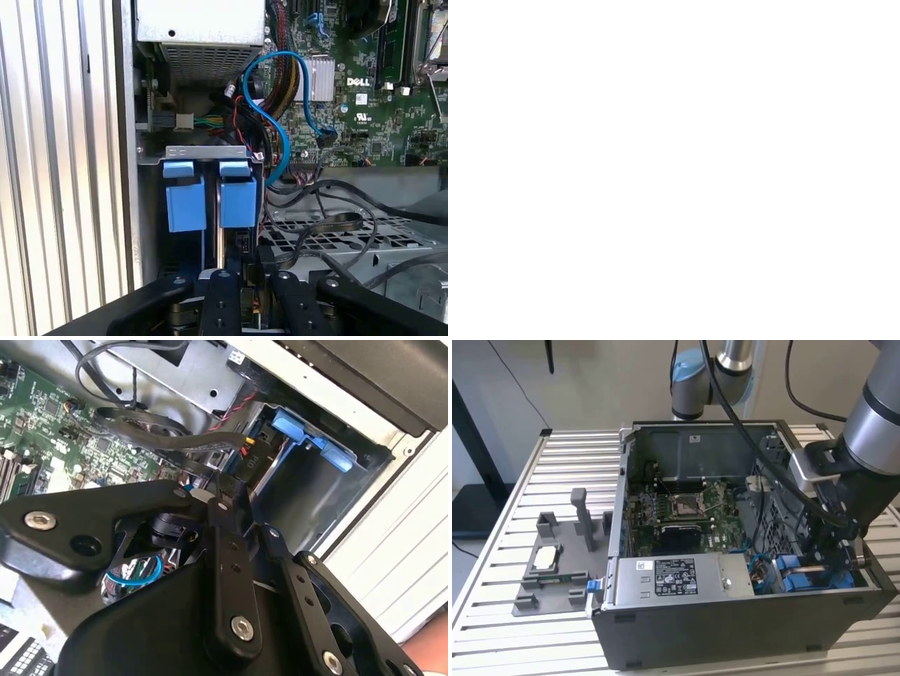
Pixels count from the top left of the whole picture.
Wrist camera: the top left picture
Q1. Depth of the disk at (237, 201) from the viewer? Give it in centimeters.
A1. 15.7

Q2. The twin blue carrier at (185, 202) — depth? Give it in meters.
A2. 0.155

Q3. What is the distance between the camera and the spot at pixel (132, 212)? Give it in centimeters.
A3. 14.2

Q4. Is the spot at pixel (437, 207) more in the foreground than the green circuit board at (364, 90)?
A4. Yes.

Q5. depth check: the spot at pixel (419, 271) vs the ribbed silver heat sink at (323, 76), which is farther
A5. ribbed silver heat sink at (323, 76)

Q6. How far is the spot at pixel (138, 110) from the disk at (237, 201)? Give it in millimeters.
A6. 76

